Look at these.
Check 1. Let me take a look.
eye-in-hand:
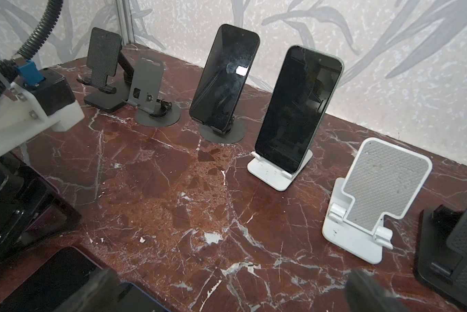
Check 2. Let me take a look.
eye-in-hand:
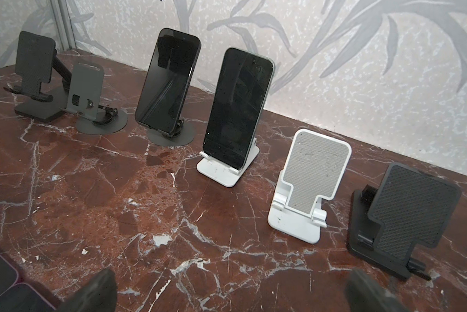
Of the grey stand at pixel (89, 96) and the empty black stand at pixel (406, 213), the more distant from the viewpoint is the grey stand.
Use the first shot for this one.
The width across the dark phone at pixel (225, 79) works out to 0.071 metres.
